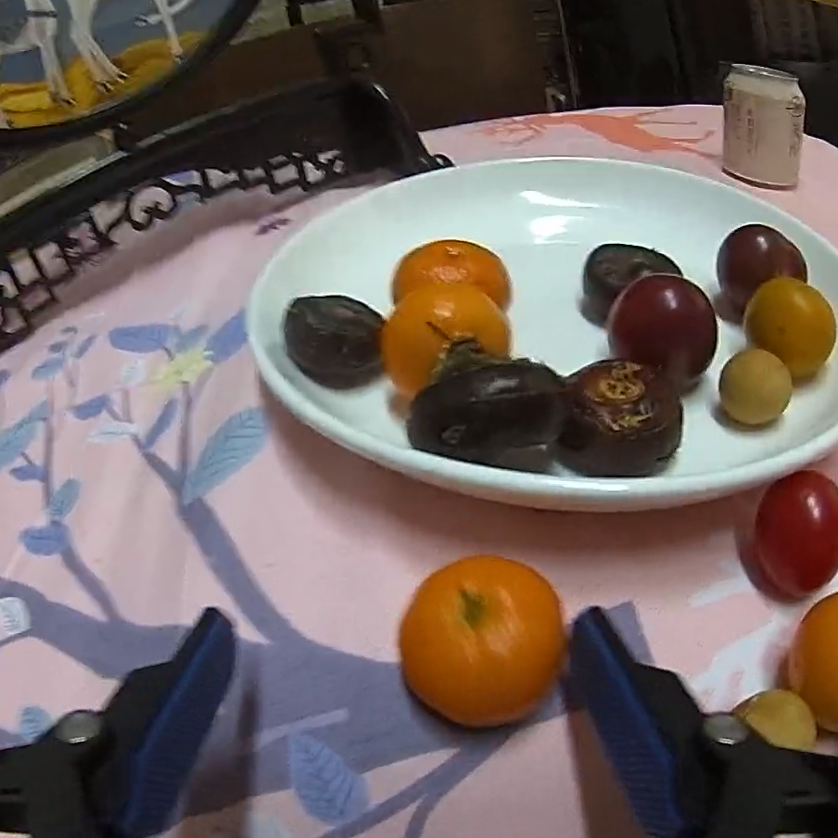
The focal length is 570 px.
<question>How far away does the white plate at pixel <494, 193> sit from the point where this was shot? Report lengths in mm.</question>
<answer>288</answer>
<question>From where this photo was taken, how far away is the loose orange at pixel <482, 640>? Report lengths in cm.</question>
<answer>11.0</answer>
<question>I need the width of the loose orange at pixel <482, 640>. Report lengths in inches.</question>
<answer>1.4</answer>
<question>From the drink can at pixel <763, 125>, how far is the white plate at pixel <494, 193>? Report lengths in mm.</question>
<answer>222</answer>
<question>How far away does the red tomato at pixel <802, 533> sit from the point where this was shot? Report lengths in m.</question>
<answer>0.116</answer>
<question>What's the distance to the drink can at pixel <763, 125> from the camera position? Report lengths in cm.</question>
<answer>28.8</answer>
